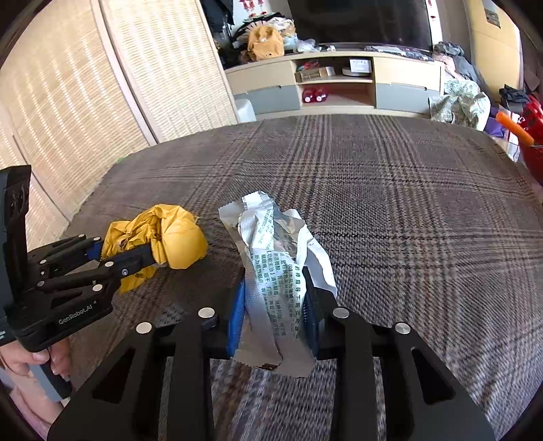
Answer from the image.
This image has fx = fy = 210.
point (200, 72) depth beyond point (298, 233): 0.567 metres
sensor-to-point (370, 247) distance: 0.153 metres
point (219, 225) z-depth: 0.208 metres
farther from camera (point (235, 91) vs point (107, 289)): point (235, 91)
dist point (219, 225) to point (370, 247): 0.143 metres
